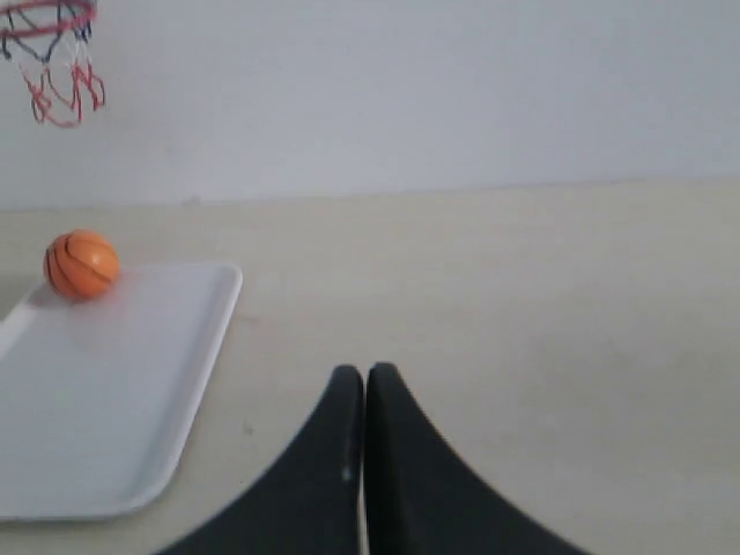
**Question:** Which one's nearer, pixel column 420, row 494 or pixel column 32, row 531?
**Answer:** pixel column 420, row 494

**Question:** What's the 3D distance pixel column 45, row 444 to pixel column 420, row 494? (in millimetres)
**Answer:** approximately 392 mm

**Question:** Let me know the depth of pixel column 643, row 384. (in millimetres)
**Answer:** approximately 392 mm

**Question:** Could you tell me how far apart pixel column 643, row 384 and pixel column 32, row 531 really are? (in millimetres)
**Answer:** approximately 391 mm

